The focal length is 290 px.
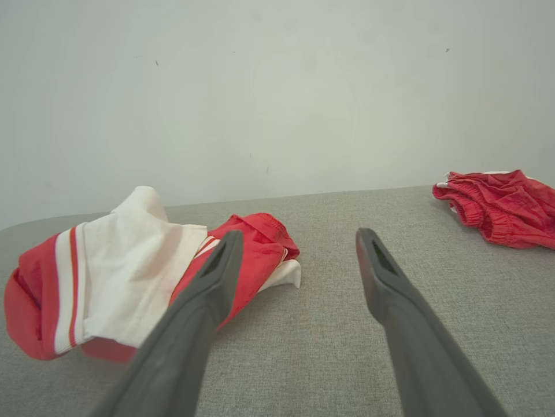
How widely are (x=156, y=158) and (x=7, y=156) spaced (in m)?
0.395

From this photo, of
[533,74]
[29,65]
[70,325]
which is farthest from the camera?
[29,65]

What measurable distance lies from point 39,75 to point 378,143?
0.738 meters

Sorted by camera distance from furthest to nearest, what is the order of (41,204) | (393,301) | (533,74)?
1. (41,204)
2. (533,74)
3. (393,301)

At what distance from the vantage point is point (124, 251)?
0.723 feet

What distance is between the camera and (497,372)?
0.569 feet

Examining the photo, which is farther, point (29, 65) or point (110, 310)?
point (29, 65)

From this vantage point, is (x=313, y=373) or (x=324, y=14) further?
(x=324, y=14)

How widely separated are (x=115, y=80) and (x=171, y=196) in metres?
0.268

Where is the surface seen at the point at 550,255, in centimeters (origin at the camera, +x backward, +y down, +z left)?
(-25.2, 4.7, -27.3)

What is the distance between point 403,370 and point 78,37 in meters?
0.775

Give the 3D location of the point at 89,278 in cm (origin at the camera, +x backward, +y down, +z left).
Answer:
(-20.1, 4.7, 12.5)

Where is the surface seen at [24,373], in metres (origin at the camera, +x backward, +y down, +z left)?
(-0.245, 0.136, 0.209)

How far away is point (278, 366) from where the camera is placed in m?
0.208

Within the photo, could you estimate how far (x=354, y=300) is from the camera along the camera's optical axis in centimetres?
24.4

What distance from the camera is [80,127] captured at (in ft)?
2.211

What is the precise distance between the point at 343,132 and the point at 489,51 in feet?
1.006

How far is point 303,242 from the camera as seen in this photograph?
1.082 ft

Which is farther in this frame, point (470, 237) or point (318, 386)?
point (470, 237)

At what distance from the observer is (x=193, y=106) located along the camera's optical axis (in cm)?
61.2

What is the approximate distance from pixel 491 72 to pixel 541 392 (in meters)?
0.556

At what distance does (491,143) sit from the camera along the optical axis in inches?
21.38

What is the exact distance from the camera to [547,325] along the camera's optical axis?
192 mm
